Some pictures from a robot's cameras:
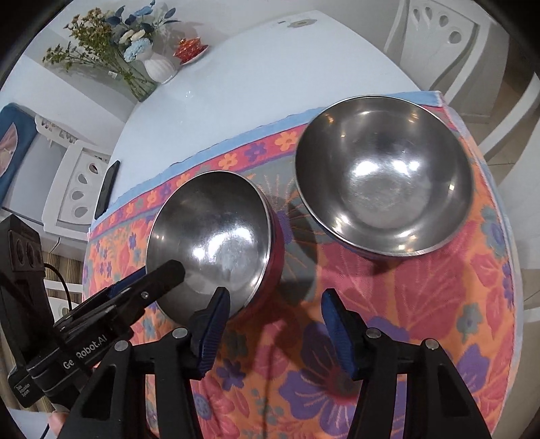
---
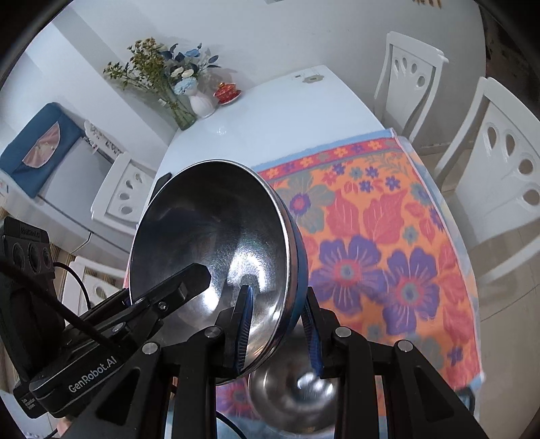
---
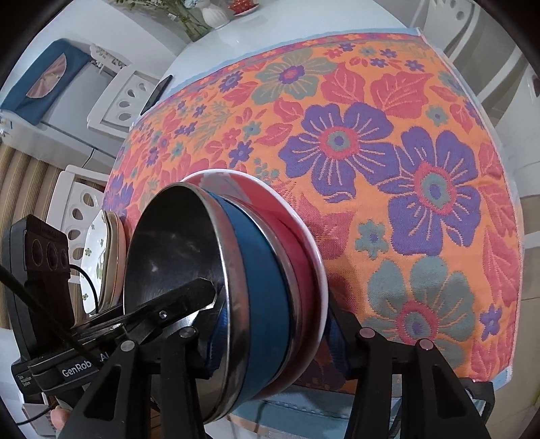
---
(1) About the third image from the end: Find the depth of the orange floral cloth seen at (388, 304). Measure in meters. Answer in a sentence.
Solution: From the lens, the orange floral cloth seen at (388, 304) is about 0.135 meters away.
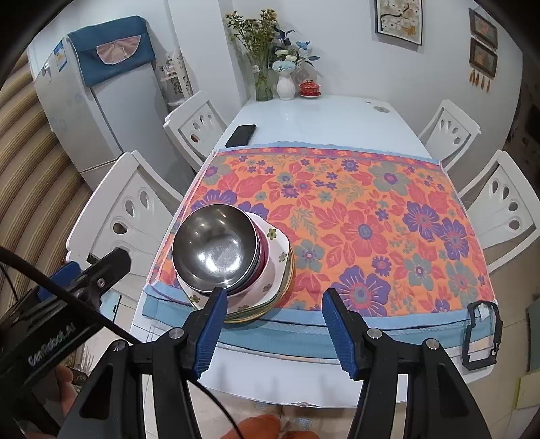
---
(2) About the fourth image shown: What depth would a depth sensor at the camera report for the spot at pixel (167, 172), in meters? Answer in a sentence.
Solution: The image puts the spot at pixel (167, 172) at a depth of 1.204 meters.
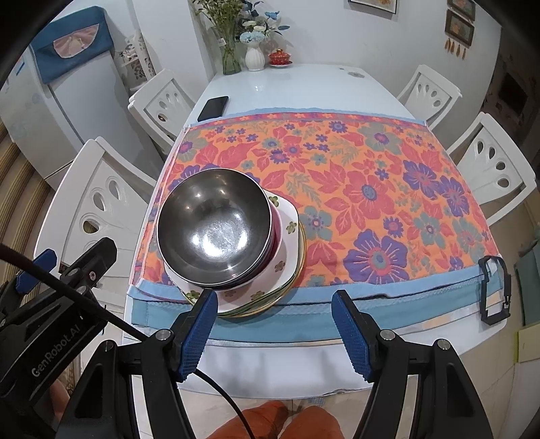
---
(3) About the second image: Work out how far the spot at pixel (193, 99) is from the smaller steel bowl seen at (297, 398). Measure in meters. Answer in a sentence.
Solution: The spot at pixel (193, 99) and the smaller steel bowl seen at (297, 398) sit about 1.007 meters from each other.
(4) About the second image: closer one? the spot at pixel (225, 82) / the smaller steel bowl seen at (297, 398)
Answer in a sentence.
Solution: Between the spot at pixel (225, 82) and the smaller steel bowl seen at (297, 398), the one more in the foreground is the smaller steel bowl seen at (297, 398).
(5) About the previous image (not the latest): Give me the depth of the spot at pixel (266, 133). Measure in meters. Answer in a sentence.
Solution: The spot at pixel (266, 133) sits 0.678 meters from the camera.
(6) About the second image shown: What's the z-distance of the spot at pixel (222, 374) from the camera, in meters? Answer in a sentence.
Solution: The spot at pixel (222, 374) lies at roughly 0.064 meters from the camera.
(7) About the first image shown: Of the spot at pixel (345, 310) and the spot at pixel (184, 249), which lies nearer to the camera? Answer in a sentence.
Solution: Of the spot at pixel (345, 310) and the spot at pixel (184, 249), the shallower in depth is the spot at pixel (345, 310).
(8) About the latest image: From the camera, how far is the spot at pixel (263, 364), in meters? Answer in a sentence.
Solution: Looking through the camera, the spot at pixel (263, 364) is about 0.247 meters away.
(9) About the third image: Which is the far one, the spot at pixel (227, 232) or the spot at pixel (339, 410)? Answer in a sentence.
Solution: Of the two, the spot at pixel (227, 232) and the spot at pixel (339, 410), the farther is the spot at pixel (339, 410).
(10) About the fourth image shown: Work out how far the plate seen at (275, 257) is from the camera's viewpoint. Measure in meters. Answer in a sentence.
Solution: The plate seen at (275, 257) has a depth from the camera of 0.336 meters.
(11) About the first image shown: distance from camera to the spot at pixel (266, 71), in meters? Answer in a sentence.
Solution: The spot at pixel (266, 71) lies at roughly 0.285 meters from the camera.
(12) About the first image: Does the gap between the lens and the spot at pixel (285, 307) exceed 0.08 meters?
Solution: yes
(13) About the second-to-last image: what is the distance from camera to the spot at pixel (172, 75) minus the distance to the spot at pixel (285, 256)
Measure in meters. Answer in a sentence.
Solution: The spot at pixel (172, 75) sits deeper in the scene than the spot at pixel (285, 256), by 0.385 meters.
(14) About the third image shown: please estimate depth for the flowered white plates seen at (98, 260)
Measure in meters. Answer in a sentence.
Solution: In camera coordinates, the flowered white plates seen at (98, 260) have a depth of 0.315 meters.
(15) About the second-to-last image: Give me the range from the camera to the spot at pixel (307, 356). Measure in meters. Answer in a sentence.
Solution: The depth of the spot at pixel (307, 356) is 0.282 meters.
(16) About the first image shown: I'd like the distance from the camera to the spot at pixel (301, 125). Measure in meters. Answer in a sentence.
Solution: Along the camera's viewing axis, the spot at pixel (301, 125) is 0.209 meters out.
